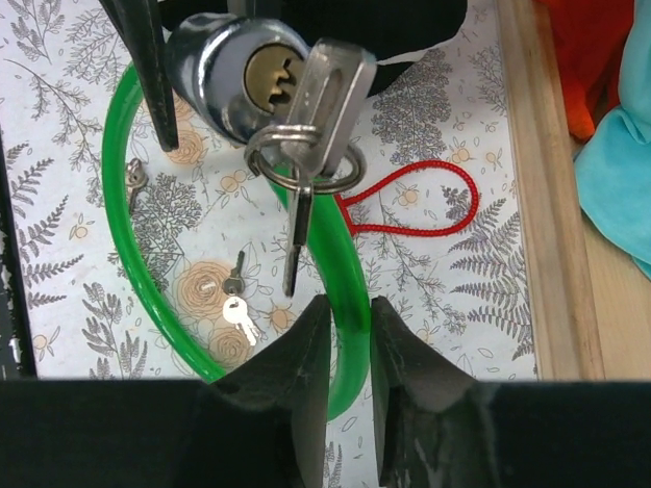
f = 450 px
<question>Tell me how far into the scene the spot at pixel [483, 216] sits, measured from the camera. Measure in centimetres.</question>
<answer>34.7cm</answer>
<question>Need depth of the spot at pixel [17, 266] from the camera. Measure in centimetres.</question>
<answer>29.9cm</answer>
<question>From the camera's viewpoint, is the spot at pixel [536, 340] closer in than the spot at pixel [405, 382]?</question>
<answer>No</answer>
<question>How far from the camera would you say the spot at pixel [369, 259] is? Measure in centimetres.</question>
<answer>32.7cm</answer>
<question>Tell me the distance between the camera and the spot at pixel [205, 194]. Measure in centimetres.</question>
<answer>32.5cm</answer>
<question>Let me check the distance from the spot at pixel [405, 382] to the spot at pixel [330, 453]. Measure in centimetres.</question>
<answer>24.2cm</answer>
